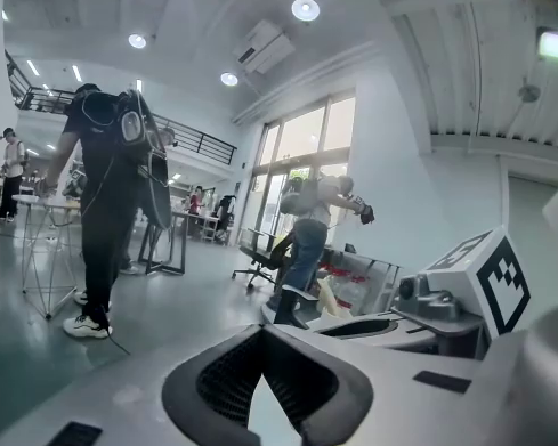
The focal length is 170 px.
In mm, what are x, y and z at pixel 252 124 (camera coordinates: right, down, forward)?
(-878, -3583, 5833)

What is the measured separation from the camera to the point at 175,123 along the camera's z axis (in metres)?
4.657

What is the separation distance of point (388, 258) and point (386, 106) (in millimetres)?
2541

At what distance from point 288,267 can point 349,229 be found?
1146 millimetres

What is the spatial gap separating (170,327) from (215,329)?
310 millimetres

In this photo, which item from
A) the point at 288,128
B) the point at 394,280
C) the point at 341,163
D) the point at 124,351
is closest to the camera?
the point at 124,351

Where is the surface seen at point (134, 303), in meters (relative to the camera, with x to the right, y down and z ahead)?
(-1.061, 0.586, 0.923)

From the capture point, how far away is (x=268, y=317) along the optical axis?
140.8 centimetres

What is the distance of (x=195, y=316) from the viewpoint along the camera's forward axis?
42.92 inches

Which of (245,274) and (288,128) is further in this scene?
(288,128)

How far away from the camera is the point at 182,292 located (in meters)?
1.375

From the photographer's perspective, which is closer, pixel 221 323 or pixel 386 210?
pixel 221 323

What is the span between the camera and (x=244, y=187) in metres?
5.523

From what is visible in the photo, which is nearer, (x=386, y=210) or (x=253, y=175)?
(x=386, y=210)

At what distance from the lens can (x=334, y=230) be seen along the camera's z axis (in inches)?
112.20

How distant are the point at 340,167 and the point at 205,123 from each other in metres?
4.840

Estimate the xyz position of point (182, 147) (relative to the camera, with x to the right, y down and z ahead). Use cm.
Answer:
(-305.2, -251.1, 486.3)

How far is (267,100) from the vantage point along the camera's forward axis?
4.704 metres

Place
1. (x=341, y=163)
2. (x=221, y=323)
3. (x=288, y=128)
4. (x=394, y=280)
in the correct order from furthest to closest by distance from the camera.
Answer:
(x=288, y=128) → (x=341, y=163) → (x=394, y=280) → (x=221, y=323)

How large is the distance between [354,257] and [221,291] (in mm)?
1770

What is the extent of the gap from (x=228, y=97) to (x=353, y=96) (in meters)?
3.999

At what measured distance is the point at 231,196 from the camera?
17.258 ft

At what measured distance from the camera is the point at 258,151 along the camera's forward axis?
5.641m
